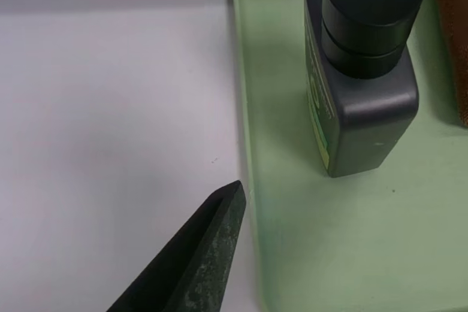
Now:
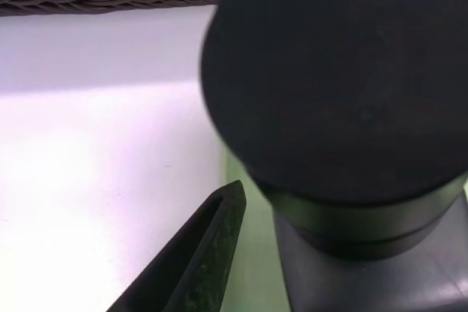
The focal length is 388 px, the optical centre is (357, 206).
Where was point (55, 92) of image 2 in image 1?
[89, 9]
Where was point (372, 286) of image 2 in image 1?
[370, 87]
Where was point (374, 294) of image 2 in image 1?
[371, 90]
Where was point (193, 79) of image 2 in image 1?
[204, 2]
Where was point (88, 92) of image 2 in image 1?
[118, 10]
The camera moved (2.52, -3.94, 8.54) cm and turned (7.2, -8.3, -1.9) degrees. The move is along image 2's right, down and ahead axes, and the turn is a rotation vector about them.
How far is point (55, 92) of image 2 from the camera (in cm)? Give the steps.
Same point in image 1: (89, 9)
Lens distortion: small
Corrected for the turn = (89, 9) rotated by (-7.2, 8.3, 1.9) degrees = (181, 73)
Disparity in x = 181 − 55 = 126 px
Pixels from centre = 181 − 357 = -176 px
Depth = (focal length × move right − pixels from centre × move ahead) / disparity = (388 × 2.52 − (-176) × 8.54) / 126 = (977.76 − (-1503.04)) / 126 = 2480.8 / 126 = 19.7 cm
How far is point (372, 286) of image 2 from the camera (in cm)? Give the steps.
Same point in image 1: (370, 87)
Lens distortion: small
Corrected for the turn = (370, 87) rotated by (-7.2, 8.3, 1.9) degrees = (429, 139)
Disparity in y = 139 − 286 = -147 px
Pixels from centre = 139 − 206 = -67 px
Depth = (focal length × move down − pixels from centre × move ahead) / disparity = (388 × (-3.94) − (-67) × 8.54) / (-147) = (-1528.72 − (-572.18)) / (-147) = -956.54 / (-147) = 6.5 cm
